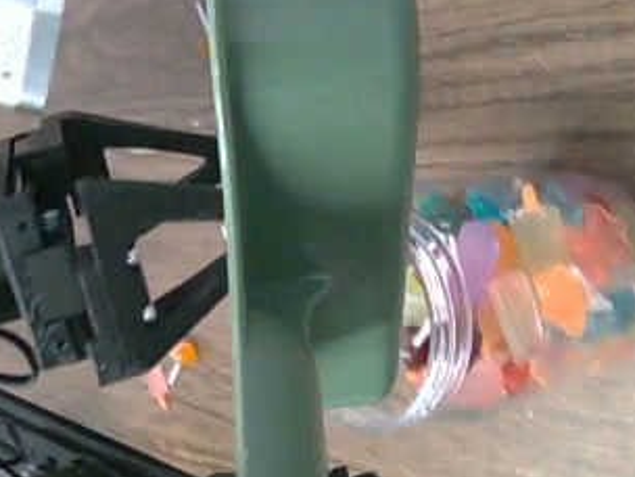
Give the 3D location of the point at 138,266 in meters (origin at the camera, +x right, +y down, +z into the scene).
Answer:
(-0.058, 0.009, 0.263)

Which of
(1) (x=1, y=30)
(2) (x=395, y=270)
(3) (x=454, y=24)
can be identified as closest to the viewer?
(2) (x=395, y=270)

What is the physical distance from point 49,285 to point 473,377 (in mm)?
140

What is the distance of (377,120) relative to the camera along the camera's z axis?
0.318ft

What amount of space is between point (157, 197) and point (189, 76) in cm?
22.8

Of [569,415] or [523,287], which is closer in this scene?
[523,287]

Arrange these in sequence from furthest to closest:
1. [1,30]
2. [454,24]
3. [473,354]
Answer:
[454,24] → [1,30] → [473,354]

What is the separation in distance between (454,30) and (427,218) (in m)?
0.125

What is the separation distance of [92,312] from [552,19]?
0.200 meters

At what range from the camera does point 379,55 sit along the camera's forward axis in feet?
0.310

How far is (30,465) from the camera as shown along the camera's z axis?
0.654m

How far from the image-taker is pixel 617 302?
261mm

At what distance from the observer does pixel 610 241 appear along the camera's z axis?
260 millimetres

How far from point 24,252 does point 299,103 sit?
0.197 meters

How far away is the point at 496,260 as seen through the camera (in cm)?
24.3

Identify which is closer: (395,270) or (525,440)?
(395,270)

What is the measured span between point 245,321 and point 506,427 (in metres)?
0.267

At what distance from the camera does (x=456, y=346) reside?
0.235m

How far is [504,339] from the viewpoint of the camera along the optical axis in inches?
9.58

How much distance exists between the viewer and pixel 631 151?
0.293 metres

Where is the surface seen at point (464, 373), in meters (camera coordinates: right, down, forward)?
(0.042, 0.039, 0.239)

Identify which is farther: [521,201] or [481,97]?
[481,97]

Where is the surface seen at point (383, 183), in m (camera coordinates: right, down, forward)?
(0.008, -0.007, 0.103)
